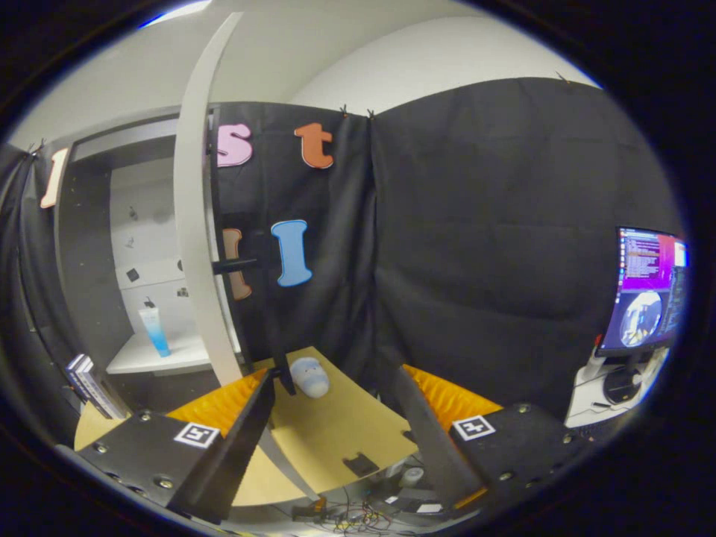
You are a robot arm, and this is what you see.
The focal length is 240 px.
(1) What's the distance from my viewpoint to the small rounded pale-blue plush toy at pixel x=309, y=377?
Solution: Somewhere near 29.0 in.
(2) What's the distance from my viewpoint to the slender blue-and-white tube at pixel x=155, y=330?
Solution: Somewhere near 15.5 in.
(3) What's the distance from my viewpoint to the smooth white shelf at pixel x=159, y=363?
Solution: Somewhere near 14.4 in.
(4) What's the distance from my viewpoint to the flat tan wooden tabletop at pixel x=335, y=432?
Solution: Somewhere near 21.2 in.
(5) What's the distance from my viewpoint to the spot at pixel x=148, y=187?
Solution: Somewhere near 20.1 in.
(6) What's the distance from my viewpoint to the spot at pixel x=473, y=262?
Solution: Somewhere near 31.9 in.
